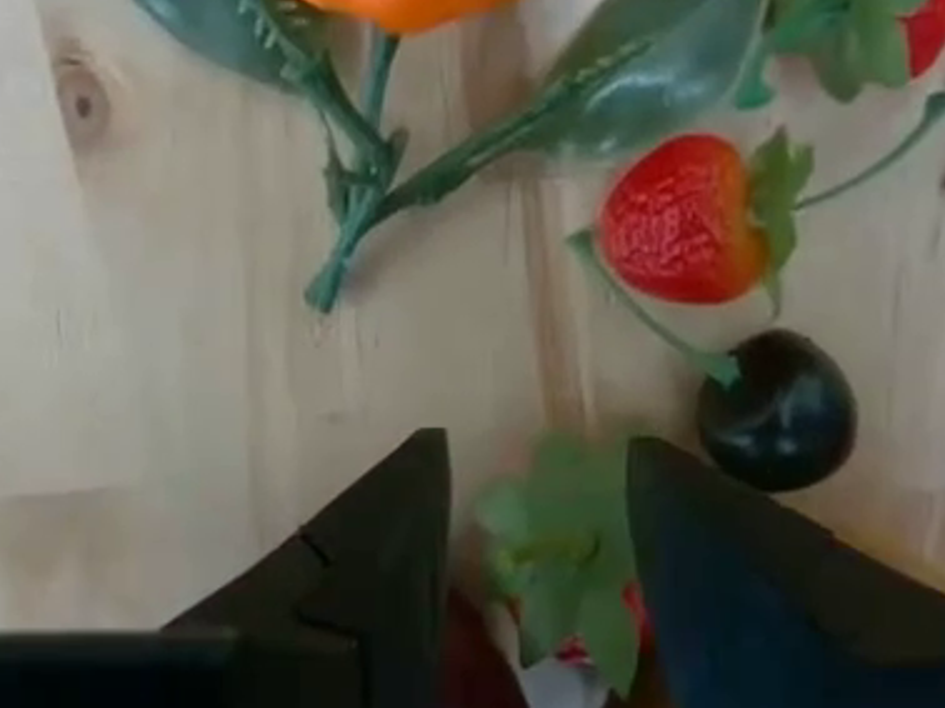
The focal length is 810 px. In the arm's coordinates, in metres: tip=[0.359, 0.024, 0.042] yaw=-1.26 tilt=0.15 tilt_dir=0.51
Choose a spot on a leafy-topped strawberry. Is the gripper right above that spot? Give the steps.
Leafy-topped strawberry: at (566, 581)
Where the gripper would land: (532, 398)
Error right in the picture ≈ 0.006 m
Error up in the picture ≈ -0.031 m
Picture right, in the arm's axes = (cos(yaw), sin(yaw)) = (cos(-1.26), sin(-1.26)) = (0.306, -0.952)
Picture up, in the arm's axes = (-sin(yaw), cos(yaw)) = (0.952, 0.306)
Move = error right * picture right + error up * picture up = 0.006 * (0.306, -0.952) + (-0.031) * (0.952, 0.306) = (-0.028, -0.015) m
Target = tip + move = (0.359, 0.024) + (-0.028, -0.015) = (0.331, 0.009) m
Length of the move = sqrt((-0.028)^2 + (-0.015)^2) = 0.032 m
Lined up (within 0.02 m)? 0.032 >= 0.02, so no
